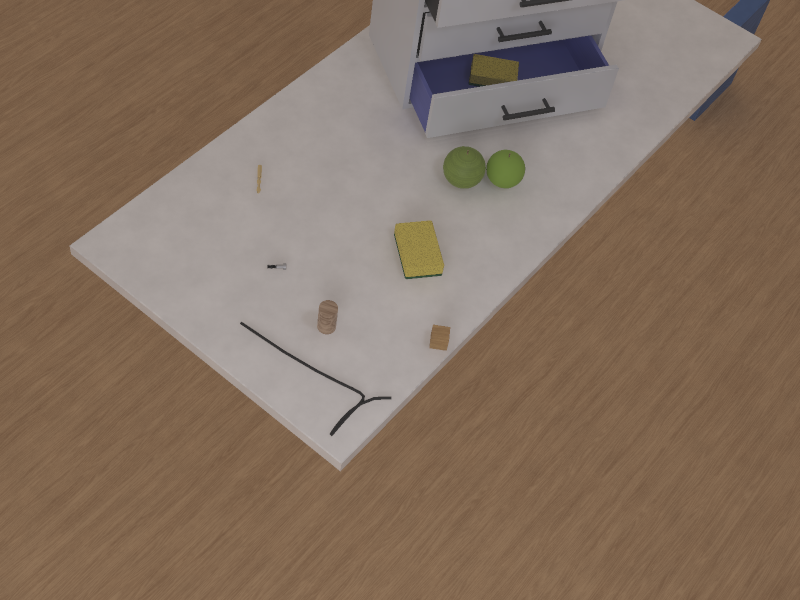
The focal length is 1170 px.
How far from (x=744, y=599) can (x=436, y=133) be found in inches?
55.90

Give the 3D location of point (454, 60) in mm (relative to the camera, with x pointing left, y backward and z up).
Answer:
(-116, -2499, 511)

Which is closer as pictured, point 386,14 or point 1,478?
point 386,14

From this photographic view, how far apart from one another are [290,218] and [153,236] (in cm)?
25.7

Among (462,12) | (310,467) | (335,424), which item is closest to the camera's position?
(335,424)

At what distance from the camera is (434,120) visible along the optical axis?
2.323 metres

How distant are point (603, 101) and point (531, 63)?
0.606 feet

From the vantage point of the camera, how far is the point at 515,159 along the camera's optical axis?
2277 mm

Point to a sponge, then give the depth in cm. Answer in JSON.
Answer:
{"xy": [418, 249], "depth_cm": 217.0}

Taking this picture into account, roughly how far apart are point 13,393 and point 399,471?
1.005m

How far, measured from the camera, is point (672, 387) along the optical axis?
10.554 feet

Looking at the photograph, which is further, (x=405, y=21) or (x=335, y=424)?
(x=405, y=21)

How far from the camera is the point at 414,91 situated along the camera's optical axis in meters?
2.383

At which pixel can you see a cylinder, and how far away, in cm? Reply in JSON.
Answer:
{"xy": [327, 317], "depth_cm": 203.4}

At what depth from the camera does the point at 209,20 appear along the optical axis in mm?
3861

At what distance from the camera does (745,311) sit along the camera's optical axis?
3398 mm

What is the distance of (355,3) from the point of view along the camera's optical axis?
3987 mm

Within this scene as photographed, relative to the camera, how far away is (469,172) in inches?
88.71

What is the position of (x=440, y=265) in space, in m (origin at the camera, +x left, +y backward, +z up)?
(-0.075, -2.154, 0.064)
